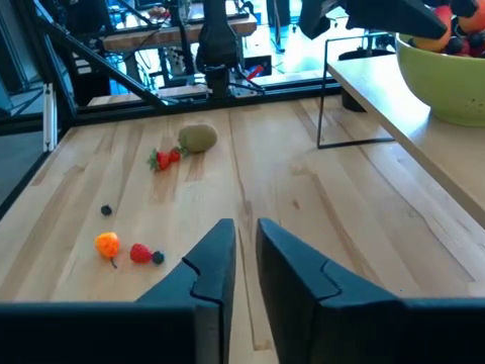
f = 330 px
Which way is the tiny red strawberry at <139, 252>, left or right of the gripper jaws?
left
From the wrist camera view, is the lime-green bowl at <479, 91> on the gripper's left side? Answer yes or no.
No
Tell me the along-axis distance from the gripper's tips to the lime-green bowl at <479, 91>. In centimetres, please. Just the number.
15.9
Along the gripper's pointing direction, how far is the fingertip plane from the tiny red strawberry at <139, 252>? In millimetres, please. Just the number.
248
